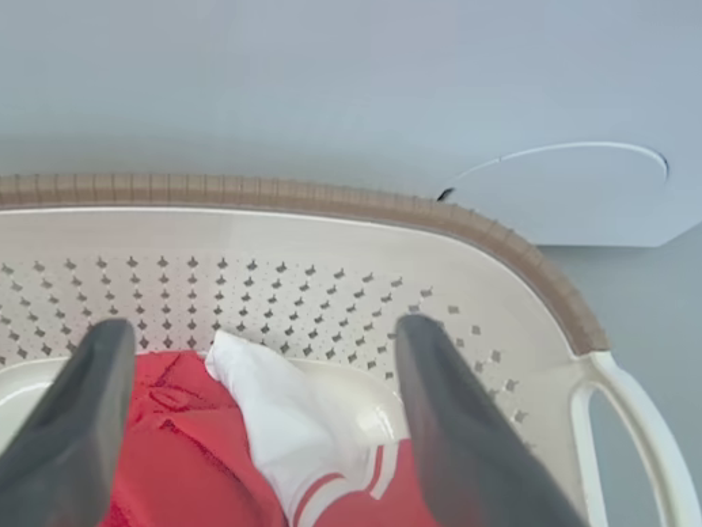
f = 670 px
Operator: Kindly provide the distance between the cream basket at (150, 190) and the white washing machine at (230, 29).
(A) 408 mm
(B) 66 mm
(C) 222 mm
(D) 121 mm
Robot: B
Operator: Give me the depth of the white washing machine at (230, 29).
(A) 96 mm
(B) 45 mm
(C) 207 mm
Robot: C
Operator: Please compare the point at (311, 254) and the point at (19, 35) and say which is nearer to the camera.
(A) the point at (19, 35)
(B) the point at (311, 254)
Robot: A
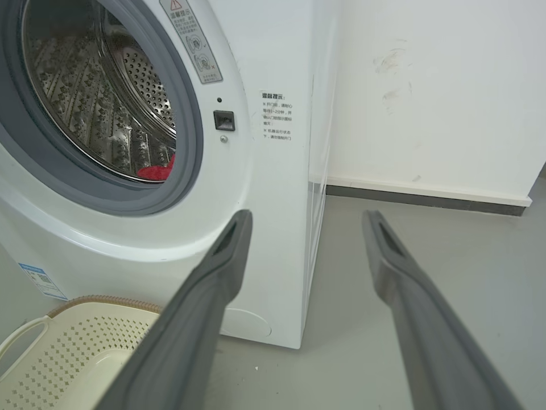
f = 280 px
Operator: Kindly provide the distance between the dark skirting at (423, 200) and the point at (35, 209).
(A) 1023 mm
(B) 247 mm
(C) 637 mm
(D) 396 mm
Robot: A
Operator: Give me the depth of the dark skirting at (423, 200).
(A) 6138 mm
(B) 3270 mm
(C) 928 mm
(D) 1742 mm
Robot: C
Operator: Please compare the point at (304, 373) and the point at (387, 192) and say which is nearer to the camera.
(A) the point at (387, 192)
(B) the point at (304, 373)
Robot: B
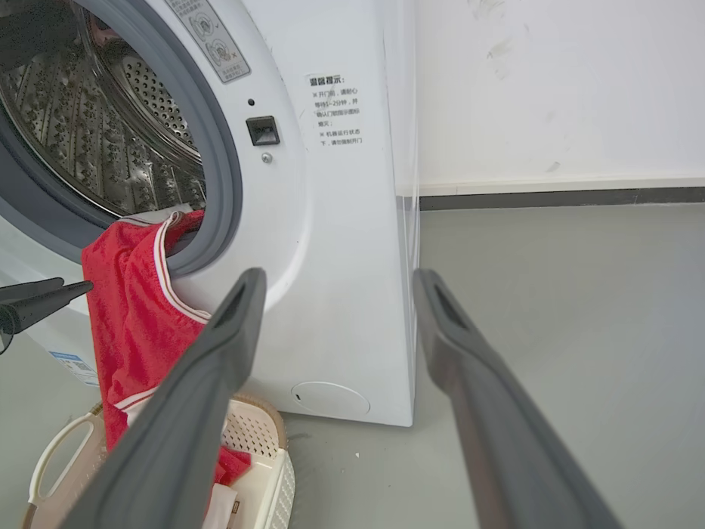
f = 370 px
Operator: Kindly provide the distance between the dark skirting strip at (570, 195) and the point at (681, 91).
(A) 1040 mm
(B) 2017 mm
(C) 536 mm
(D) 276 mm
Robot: D
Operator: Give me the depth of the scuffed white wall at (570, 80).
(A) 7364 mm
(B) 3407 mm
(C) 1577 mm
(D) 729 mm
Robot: D
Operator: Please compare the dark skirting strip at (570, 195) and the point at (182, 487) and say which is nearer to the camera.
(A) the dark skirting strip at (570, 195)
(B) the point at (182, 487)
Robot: B
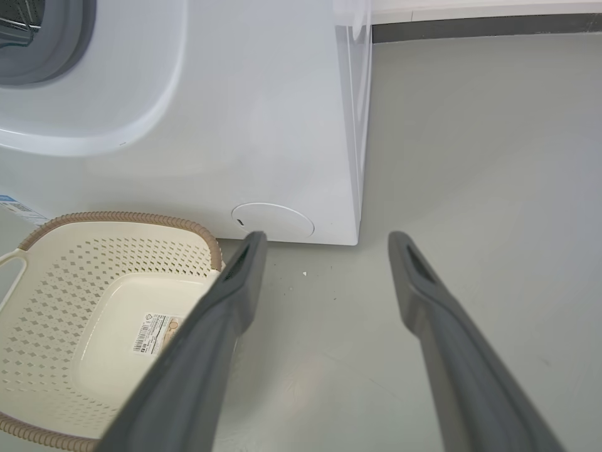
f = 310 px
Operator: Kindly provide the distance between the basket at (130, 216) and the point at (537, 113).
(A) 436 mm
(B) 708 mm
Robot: B
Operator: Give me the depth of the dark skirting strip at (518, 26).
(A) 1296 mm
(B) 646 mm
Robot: B
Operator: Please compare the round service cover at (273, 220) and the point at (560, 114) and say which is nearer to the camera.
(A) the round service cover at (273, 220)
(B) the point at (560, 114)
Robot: A
